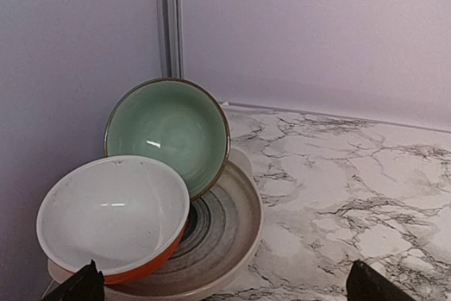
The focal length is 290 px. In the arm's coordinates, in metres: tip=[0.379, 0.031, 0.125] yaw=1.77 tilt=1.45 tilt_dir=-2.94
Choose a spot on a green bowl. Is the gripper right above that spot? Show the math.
Green bowl: pixel (169, 122)
Spot straight below the gripper: below the picture
Error right in the picture ≈ -0.054 m
Error up in the picture ≈ 0.200 m
Picture right, in the arm's axes = (cos(yaw), sin(yaw)) = (cos(1.77), sin(1.77)) = (-0.198, 0.980)
Picture up, in the arm's axes = (-sin(yaw), cos(yaw)) = (-0.980, -0.198)
Move = error right × picture right + error up × picture up = -0.054 × (-0.198, 0.980) + 0.200 × (-0.980, -0.198) = (-0.185, -0.093) m
Target = tip + move = (0.379, 0.031) + (-0.185, -0.093) = (0.194, -0.062) m
Distance to move = √((-0.185)² + (-0.093)²) = 0.207 m
Lined up (within 0.02 m)? 0.207 ≥ 0.02, so no
